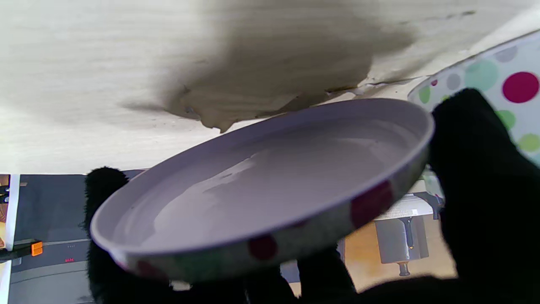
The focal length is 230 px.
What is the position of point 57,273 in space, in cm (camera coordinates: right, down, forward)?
(-44.8, 26.2, 48.5)

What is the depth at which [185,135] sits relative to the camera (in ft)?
0.706

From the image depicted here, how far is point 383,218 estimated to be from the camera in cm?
49.1

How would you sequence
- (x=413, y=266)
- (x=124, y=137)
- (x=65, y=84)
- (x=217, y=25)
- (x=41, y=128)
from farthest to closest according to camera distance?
1. (x=413, y=266)
2. (x=124, y=137)
3. (x=41, y=128)
4. (x=65, y=84)
5. (x=217, y=25)

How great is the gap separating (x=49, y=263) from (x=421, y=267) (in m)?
0.789

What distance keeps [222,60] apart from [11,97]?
0.308 feet

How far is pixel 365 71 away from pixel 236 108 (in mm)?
72

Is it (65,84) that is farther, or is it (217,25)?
(65,84)

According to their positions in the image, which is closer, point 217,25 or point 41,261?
point 217,25

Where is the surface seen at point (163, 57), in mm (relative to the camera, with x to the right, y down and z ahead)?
(-36, -33, 80)

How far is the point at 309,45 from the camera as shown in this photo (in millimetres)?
83

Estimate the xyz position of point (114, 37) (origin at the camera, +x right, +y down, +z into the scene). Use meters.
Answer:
(-0.044, -0.033, 0.067)

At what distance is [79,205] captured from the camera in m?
0.513

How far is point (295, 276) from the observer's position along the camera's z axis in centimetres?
45.6

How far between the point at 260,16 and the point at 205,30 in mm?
17

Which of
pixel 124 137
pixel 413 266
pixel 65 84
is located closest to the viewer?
pixel 65 84

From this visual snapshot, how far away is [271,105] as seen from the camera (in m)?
0.137

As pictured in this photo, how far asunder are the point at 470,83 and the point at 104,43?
15.1 centimetres

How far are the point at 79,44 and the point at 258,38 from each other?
0.054 m

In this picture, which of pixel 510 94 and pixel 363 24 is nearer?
pixel 363 24

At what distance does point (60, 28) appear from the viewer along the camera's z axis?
0.060m

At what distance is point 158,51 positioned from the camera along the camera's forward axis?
0.251ft

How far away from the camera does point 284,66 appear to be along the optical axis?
0.318 ft
